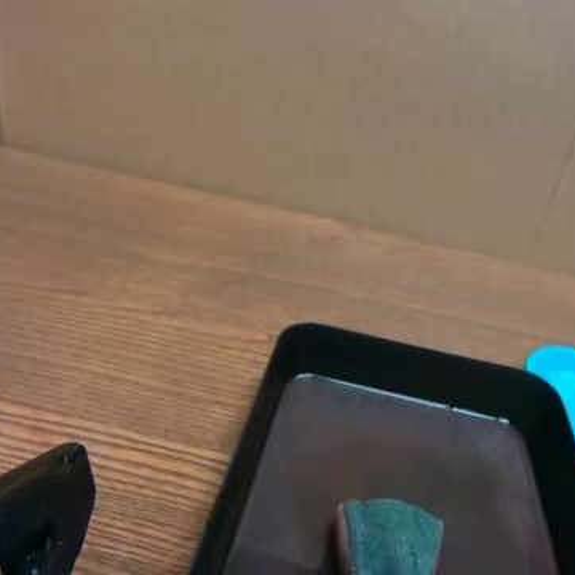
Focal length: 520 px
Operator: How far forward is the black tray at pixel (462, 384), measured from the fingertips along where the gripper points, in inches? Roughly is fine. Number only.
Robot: 9
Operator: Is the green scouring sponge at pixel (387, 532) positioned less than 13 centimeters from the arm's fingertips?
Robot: no
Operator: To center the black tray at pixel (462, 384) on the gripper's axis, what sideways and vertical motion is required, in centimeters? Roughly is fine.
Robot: right by 8, down by 14
